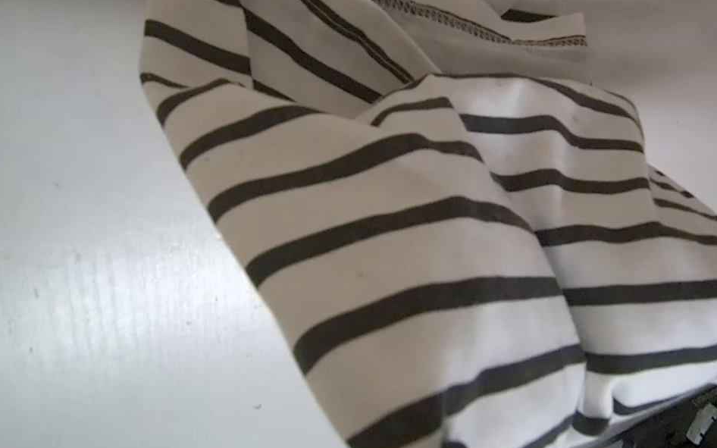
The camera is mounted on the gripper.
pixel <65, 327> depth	213 millimetres
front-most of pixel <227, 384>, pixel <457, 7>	pixel <457, 7>
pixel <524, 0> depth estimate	234 millimetres
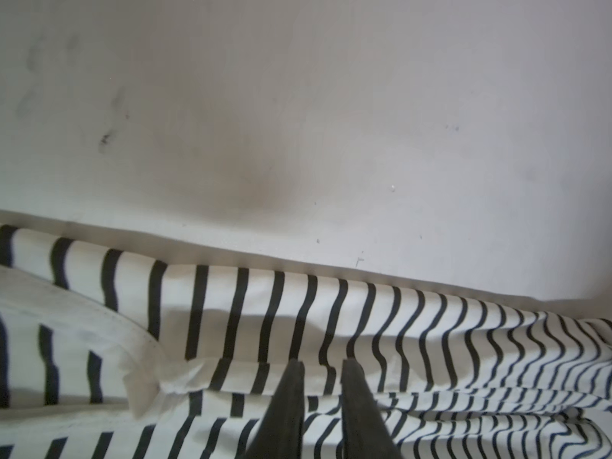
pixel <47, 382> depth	134 millimetres
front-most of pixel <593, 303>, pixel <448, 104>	pixel <448, 104>
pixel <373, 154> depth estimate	132 millimetres
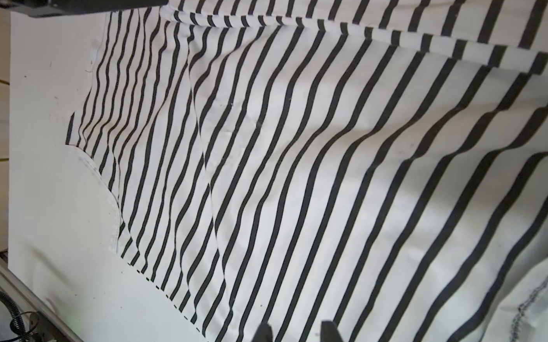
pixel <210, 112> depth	255 millimetres
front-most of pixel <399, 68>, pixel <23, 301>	pixel <399, 68>
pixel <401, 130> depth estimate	168 millimetres
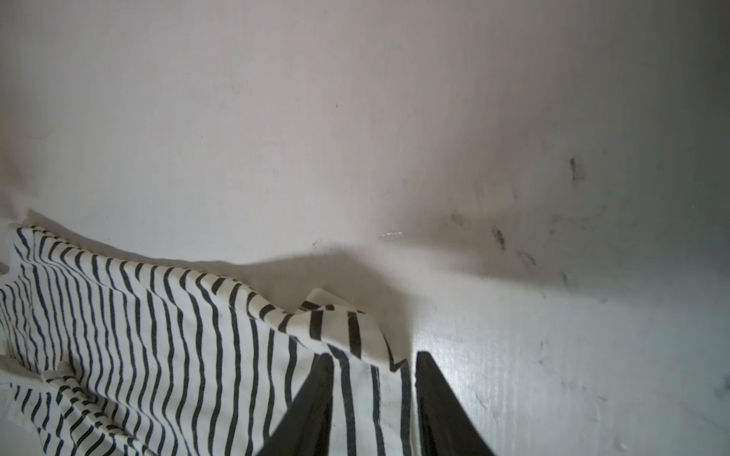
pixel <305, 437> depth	60 millimetres
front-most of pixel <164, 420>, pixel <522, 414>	pixel <522, 414>
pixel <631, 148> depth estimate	95 millimetres
